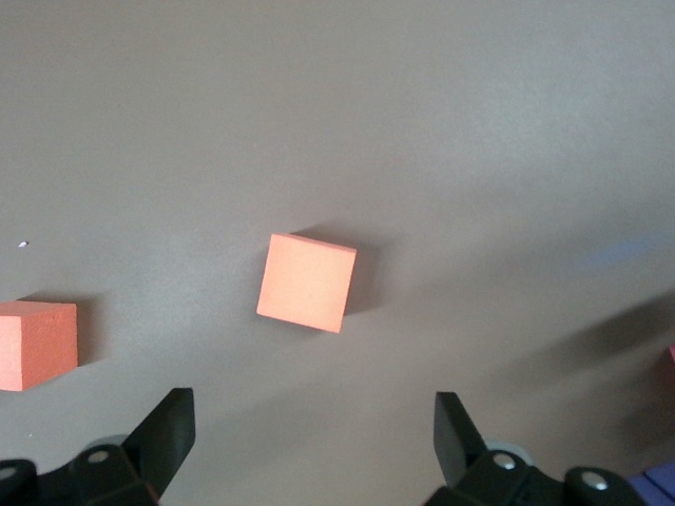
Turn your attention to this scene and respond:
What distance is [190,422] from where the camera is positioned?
148 millimetres

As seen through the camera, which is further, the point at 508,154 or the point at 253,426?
the point at 253,426

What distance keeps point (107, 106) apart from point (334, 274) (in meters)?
0.26

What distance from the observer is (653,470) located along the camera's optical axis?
1.120 feet

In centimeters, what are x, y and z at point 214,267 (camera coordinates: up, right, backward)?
(-0.9, -11.2, -36.1)

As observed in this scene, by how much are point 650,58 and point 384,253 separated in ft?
0.86

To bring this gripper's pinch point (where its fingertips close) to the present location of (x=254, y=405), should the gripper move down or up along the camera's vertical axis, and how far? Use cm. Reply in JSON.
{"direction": "down", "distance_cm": 7.0}

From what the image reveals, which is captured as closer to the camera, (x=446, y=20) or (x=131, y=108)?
(x=446, y=20)

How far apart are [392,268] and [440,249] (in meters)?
0.04

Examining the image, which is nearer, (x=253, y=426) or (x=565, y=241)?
(x=565, y=241)

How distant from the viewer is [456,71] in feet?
1.10

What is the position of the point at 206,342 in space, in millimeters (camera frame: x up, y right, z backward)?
(-76, -121, -366)

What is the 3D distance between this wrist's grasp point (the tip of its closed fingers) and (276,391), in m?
0.21

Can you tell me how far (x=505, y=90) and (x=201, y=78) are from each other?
25.7 cm

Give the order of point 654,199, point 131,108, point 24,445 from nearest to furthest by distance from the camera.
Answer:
point 654,199 < point 131,108 < point 24,445

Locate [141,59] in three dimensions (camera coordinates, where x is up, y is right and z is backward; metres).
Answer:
(0.174, -0.174, -0.355)

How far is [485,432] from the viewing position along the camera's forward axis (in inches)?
13.83

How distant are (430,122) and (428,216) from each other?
78 millimetres

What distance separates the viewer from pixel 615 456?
1.127 ft

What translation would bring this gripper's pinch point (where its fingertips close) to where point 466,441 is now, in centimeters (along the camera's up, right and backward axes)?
(1.0, 4.6, 4.8)

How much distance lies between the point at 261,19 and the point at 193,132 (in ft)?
0.37

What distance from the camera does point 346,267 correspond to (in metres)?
0.29

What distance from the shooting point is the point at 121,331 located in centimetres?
37.1

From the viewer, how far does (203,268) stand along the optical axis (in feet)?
1.19

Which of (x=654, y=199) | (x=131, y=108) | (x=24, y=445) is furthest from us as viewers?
(x=24, y=445)

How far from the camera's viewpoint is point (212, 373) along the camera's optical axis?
14.43 inches

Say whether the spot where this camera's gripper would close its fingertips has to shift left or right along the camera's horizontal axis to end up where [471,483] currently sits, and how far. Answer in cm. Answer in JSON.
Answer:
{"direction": "right", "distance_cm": 4.1}
